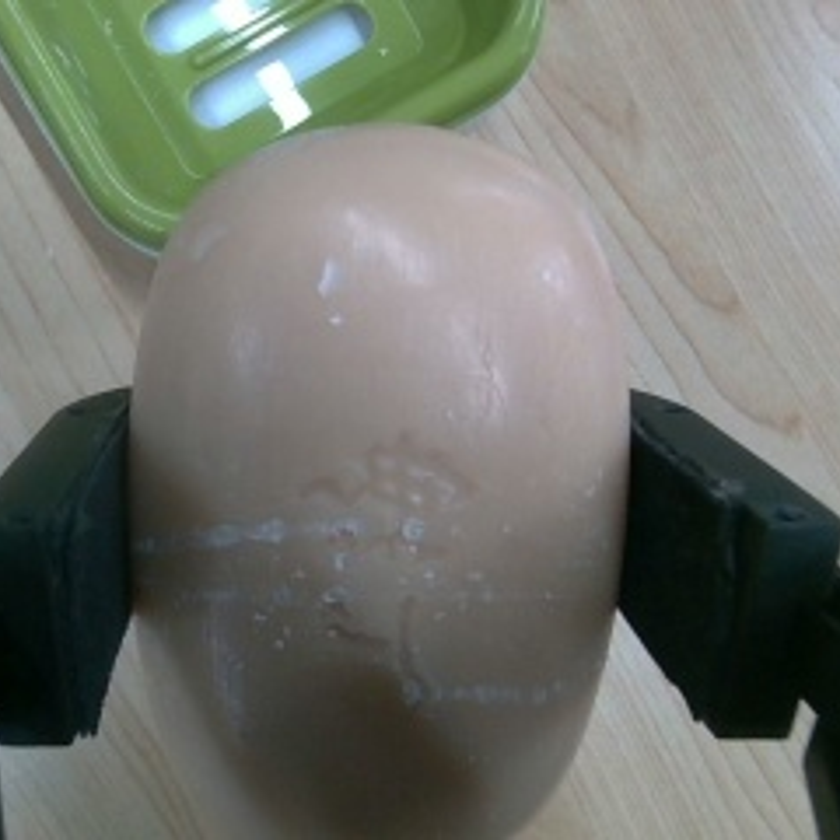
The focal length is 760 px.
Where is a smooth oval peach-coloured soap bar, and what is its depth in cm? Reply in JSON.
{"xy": [379, 421], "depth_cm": 7.4}
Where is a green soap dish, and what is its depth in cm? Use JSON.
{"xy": [162, 82], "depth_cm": 16.3}
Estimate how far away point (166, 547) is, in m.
0.08
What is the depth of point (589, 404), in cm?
7.9
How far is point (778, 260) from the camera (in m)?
0.18
